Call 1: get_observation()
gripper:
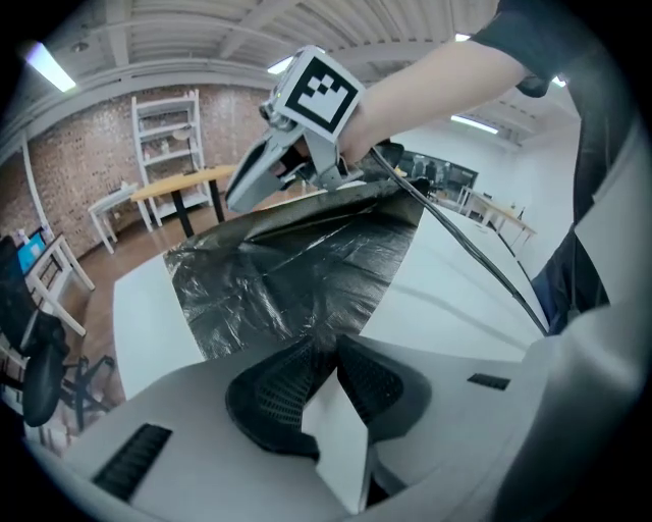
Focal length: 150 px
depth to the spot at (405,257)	22.8 cm
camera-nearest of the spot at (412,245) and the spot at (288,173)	The spot at (288,173)
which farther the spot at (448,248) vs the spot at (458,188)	The spot at (458,188)
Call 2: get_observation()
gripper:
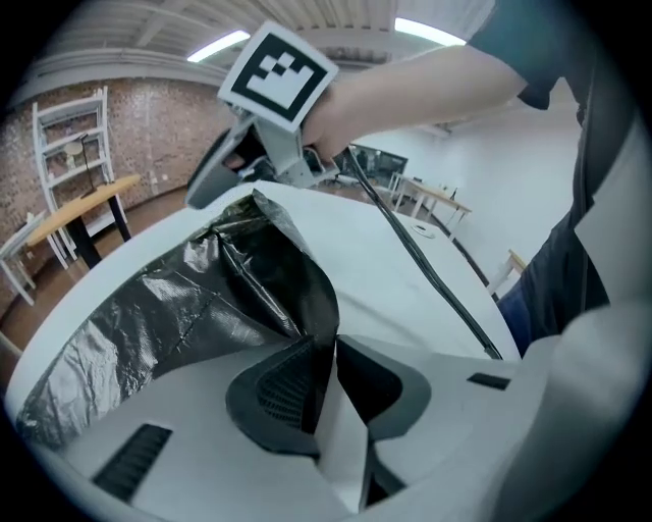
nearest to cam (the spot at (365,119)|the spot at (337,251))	The spot at (365,119)
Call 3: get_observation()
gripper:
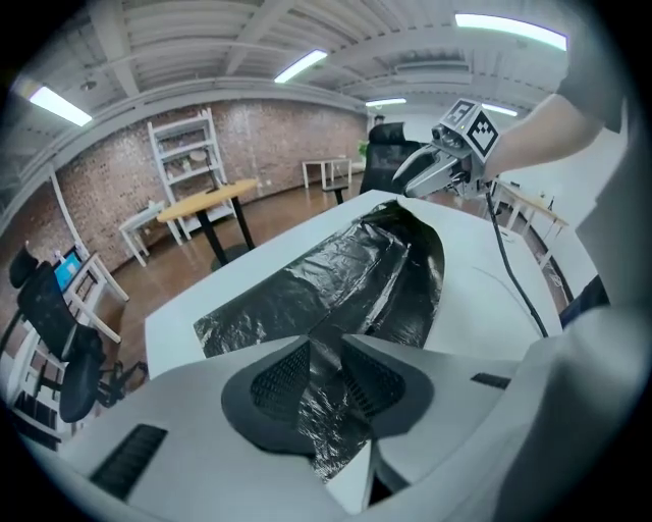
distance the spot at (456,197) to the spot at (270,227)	489.7 cm
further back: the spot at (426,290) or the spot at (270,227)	The spot at (270,227)
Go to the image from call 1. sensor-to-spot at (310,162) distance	15.6 cm
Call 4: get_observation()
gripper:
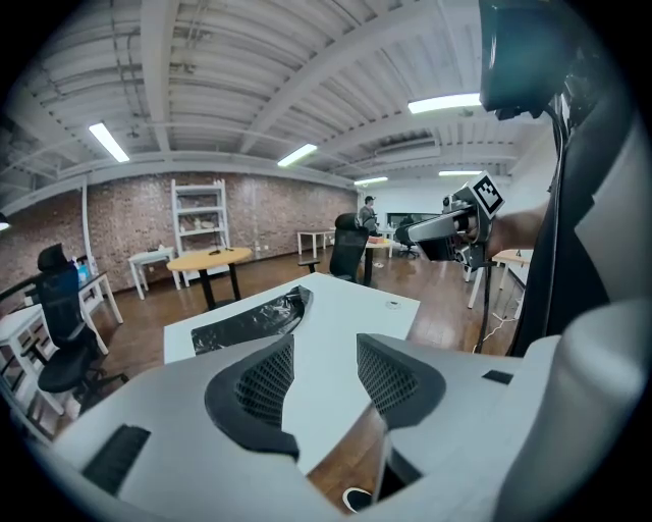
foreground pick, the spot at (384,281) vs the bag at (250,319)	The bag at (250,319)
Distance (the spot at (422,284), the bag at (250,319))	290.8 cm
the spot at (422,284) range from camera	250.5 cm
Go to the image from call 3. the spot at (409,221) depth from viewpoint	29.4 cm
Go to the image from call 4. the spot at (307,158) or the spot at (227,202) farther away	The spot at (307,158)
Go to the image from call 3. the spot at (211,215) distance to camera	254.9 cm
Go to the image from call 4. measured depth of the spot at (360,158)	425.3 cm
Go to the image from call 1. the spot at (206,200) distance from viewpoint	235.4 cm
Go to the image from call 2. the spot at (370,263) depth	21.1 cm
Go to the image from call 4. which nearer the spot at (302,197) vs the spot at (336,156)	The spot at (336,156)
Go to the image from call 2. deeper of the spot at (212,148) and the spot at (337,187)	The spot at (337,187)
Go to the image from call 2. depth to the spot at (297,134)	10.7 cm
